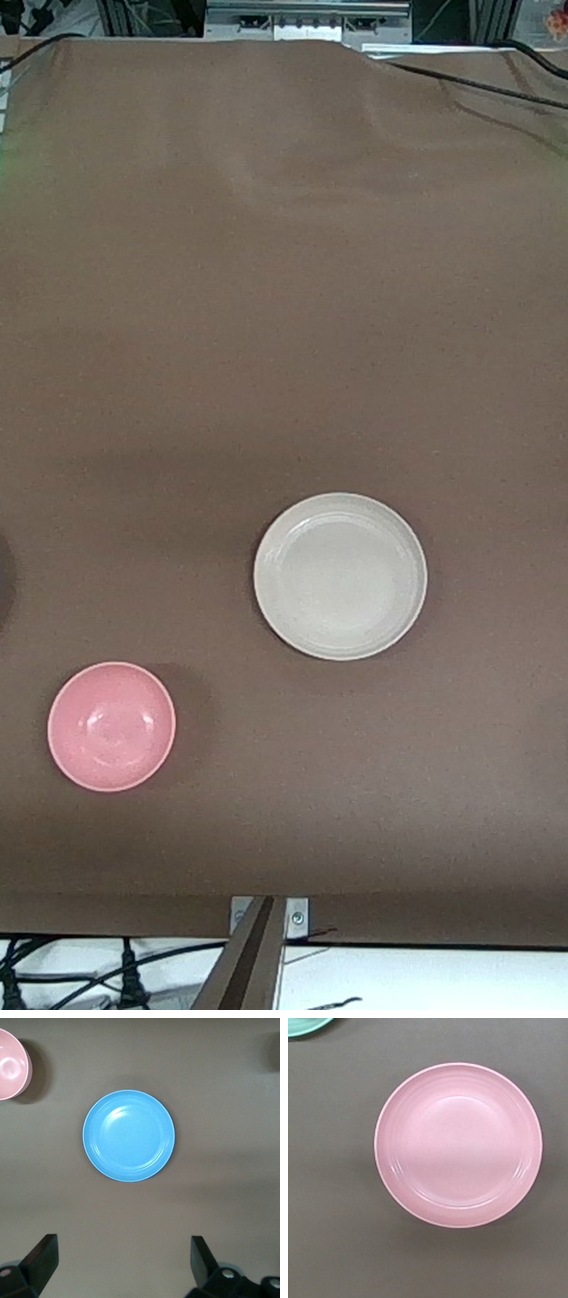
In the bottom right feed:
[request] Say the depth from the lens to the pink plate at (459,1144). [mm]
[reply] ~546mm.
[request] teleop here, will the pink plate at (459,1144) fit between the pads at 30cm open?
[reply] Yes.
